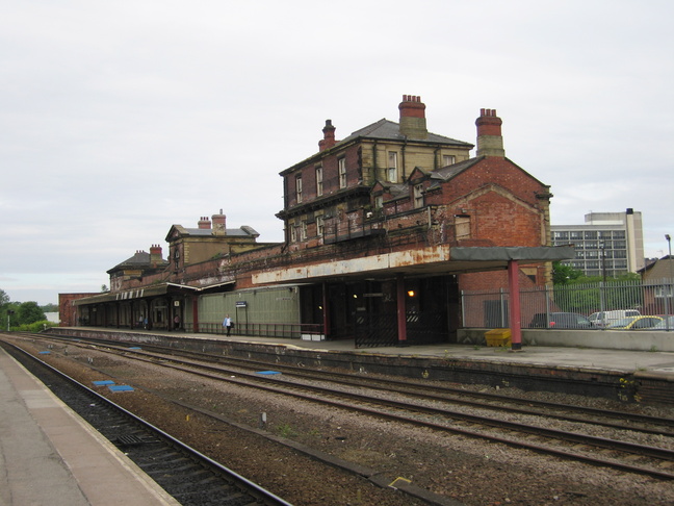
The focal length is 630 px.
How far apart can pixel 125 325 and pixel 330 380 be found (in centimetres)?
5544

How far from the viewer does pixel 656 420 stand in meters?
10.4

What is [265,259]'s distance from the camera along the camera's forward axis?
40.6 metres

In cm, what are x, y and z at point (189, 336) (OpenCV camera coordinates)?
(-901, 513, 3856)

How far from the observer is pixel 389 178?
36.6 metres

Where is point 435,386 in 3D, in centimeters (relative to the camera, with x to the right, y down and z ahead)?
(245, 333, 1570)

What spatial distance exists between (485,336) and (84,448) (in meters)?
15.0

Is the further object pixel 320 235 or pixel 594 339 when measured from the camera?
pixel 320 235

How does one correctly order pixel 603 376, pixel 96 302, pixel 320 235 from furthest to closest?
pixel 96 302
pixel 320 235
pixel 603 376

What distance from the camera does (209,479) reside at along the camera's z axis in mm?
8039

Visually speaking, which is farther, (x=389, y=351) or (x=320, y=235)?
(x=320, y=235)

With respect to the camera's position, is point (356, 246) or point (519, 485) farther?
point (356, 246)

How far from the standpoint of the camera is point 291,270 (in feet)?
88.2

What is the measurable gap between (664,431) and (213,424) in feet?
25.1

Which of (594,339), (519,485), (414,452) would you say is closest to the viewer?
(519,485)

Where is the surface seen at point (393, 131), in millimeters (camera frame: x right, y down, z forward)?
(3461, -7397, 38438)

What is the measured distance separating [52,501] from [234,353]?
23.8 m

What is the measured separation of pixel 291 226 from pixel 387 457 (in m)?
34.2

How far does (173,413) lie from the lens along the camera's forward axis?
13172 mm

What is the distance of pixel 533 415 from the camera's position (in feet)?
38.2

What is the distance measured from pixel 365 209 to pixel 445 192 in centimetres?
566

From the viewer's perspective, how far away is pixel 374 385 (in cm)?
1655

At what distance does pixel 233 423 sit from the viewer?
37.5 ft
